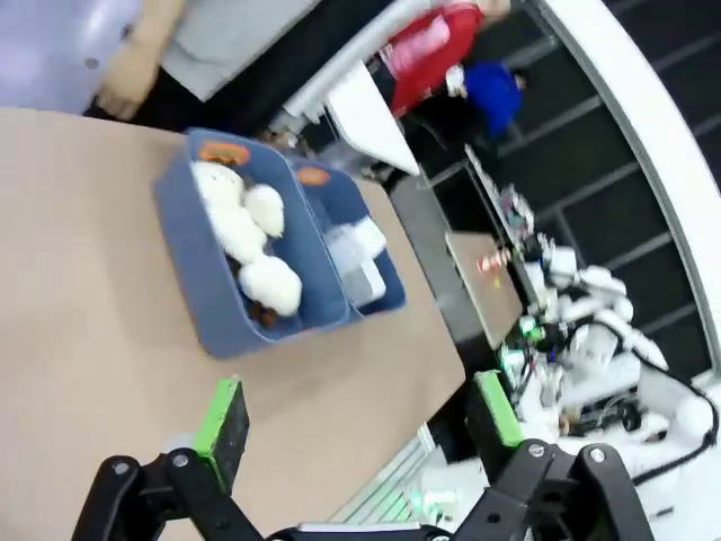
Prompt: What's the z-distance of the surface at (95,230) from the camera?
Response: around 15.4 in

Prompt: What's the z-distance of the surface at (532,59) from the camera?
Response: around 153.7 in

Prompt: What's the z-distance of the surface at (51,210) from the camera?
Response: around 13.7 in

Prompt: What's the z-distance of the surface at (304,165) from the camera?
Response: around 26.3 in

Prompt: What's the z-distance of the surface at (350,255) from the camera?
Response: around 26.2 in

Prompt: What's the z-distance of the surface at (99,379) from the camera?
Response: around 13.1 in

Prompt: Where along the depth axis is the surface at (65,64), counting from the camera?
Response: around 51.5 in

